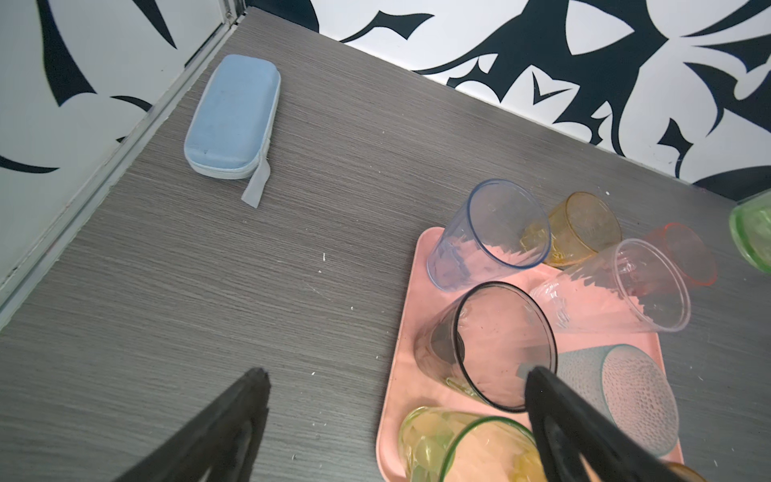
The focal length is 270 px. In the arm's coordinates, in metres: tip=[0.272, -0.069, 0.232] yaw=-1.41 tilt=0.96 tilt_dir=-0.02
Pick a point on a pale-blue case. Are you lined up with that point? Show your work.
Pale-blue case: pixel (231, 121)
Going straight down, the gripper lands at: (340, 381)
Gap right in the image ≈ -0.156 m
Gap up in the image ≈ 0.263 m
Image right, in the arm's axes = (cos(yaw), sin(yaw)) = (cos(-1.41), sin(-1.41)) = (0.160, -0.987)
Image up, in the arm's axes = (-sin(yaw), cos(yaw)) = (0.987, 0.160)
Move = gap right × image right + gap up × image up = -0.156 × (0.160, -0.987) + 0.263 × (0.987, 0.160) = (0.235, 0.196) m
Target = tip + move = (0.272, -0.069) + (0.235, 0.196) = (0.507, 0.127) m
Length of the move = √(0.235² + 0.196²) = 0.306 m
Lined up (within 0.02 m)? 0.306 ≥ 0.02, so no
